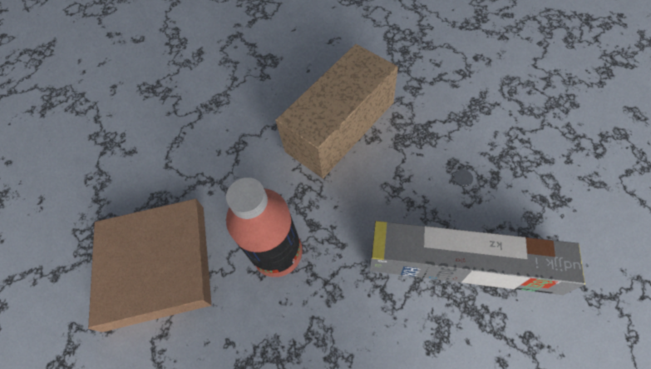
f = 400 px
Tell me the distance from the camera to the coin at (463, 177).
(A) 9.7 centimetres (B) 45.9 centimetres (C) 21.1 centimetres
B
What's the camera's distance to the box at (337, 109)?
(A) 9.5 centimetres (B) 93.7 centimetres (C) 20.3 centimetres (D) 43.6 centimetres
D
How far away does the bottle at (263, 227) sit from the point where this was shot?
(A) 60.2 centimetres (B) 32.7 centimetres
B
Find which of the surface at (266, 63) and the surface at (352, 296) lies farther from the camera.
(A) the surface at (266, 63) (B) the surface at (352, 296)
A
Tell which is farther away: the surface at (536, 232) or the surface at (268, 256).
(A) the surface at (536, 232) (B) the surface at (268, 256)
A
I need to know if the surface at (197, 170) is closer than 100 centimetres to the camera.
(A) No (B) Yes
B
